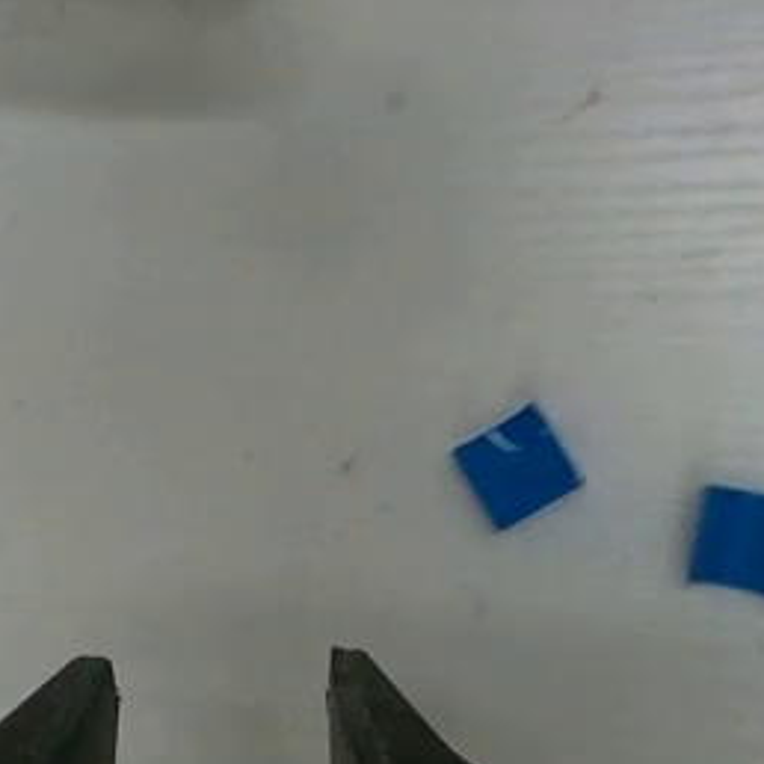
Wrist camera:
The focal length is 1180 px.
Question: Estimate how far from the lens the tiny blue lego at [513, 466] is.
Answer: 19 centimetres

